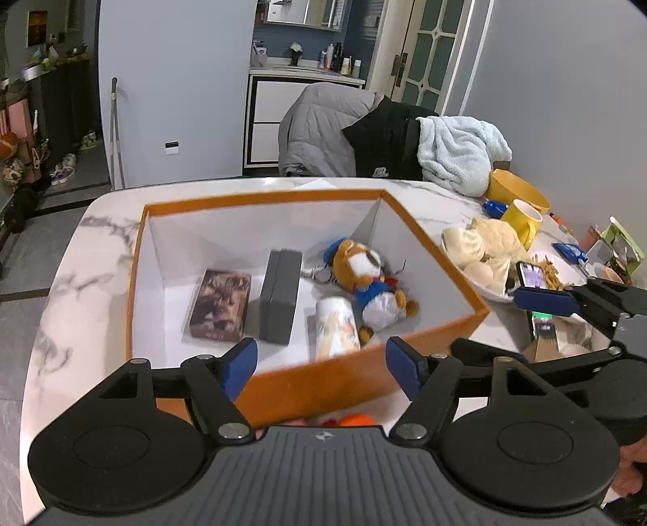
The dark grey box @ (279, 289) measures 3.3 cm across.
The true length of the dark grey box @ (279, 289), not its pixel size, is 9.9 cm.
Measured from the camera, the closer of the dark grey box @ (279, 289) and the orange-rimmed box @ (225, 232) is the dark grey box.
